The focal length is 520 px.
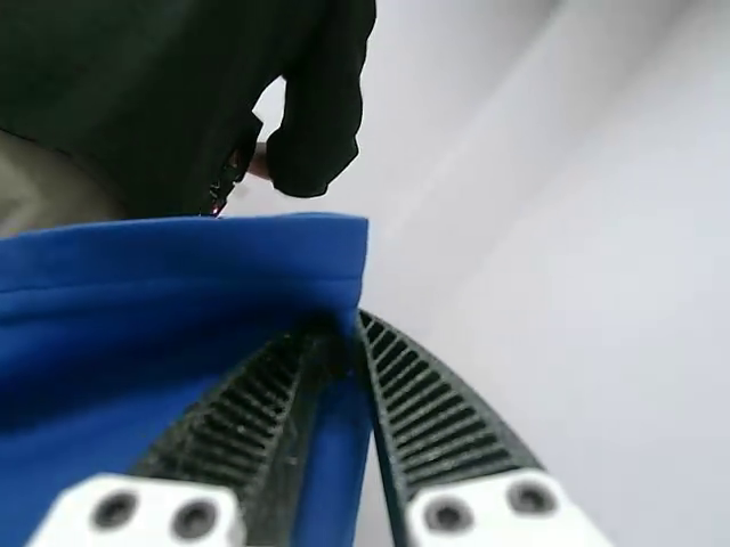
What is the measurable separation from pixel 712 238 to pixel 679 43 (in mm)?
657

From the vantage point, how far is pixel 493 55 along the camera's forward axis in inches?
62.95

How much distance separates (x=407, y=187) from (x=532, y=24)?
62.6cm

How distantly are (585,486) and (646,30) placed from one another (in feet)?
4.095

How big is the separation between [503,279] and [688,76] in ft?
2.168

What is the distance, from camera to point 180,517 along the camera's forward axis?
2.91 inches

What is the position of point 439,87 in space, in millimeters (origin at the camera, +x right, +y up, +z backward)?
(251, 553, -1602)

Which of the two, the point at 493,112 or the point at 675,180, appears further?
the point at 493,112

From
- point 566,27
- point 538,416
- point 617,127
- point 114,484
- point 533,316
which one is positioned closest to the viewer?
point 114,484

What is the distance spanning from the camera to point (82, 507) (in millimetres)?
74

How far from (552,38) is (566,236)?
0.710 m

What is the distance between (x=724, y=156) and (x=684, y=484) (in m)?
0.671

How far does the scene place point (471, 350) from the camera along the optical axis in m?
1.254

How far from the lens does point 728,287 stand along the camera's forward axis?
904 millimetres

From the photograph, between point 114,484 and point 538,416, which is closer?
point 114,484

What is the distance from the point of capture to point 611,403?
93.7cm

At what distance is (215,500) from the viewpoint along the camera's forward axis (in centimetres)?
7.4

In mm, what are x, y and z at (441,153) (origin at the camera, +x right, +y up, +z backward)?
(256, 346, -1590)

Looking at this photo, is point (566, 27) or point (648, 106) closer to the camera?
point (648, 106)

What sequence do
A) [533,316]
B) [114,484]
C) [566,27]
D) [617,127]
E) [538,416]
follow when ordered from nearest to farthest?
[114,484]
[538,416]
[533,316]
[617,127]
[566,27]

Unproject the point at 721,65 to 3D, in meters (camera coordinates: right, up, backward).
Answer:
(0.847, 0.468, -1.202)

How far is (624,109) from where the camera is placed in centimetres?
134.8

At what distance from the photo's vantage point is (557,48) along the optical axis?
1569 millimetres
